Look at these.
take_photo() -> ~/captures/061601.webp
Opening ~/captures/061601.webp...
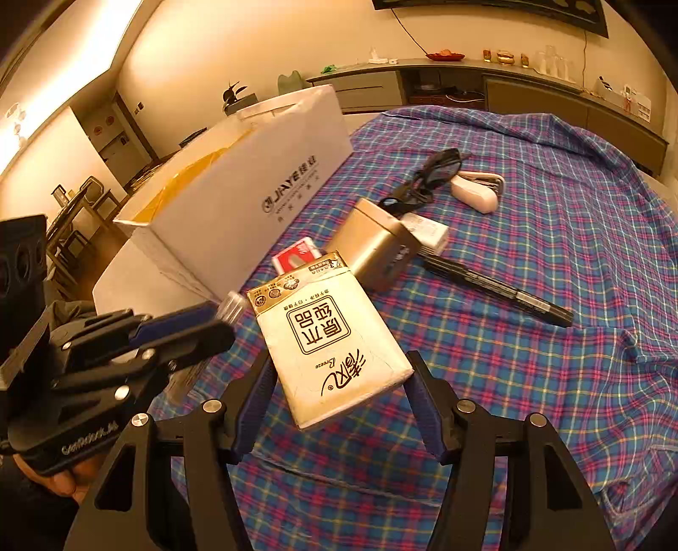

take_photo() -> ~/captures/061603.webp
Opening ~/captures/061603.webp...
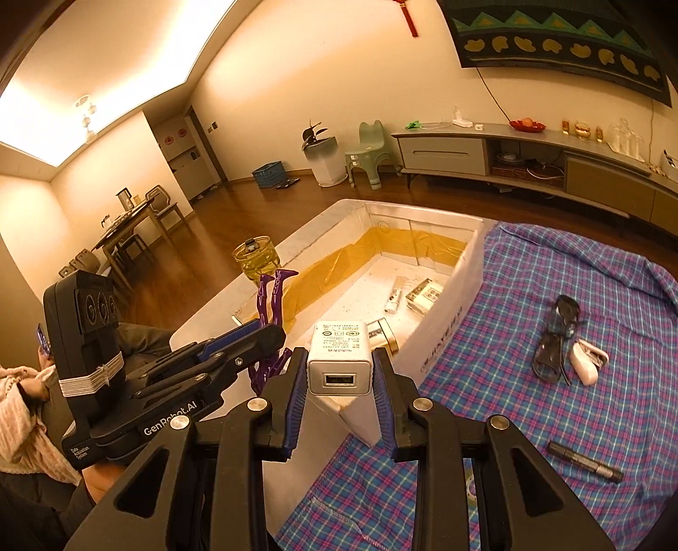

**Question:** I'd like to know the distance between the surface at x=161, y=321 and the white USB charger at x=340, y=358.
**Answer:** 84.5 in

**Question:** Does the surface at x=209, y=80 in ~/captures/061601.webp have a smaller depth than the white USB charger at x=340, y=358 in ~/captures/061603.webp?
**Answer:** nope

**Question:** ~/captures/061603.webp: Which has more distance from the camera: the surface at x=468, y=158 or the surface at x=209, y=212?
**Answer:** the surface at x=209, y=212

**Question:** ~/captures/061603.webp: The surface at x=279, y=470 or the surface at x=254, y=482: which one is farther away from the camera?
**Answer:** the surface at x=279, y=470

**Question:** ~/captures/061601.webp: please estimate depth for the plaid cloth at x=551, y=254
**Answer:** 6.9 in

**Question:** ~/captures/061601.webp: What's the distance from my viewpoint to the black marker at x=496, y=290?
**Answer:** 6.5 in

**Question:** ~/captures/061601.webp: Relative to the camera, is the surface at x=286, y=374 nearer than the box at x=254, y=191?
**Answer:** yep

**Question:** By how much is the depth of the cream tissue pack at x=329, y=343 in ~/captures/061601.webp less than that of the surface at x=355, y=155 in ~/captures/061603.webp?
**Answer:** 70.2 in

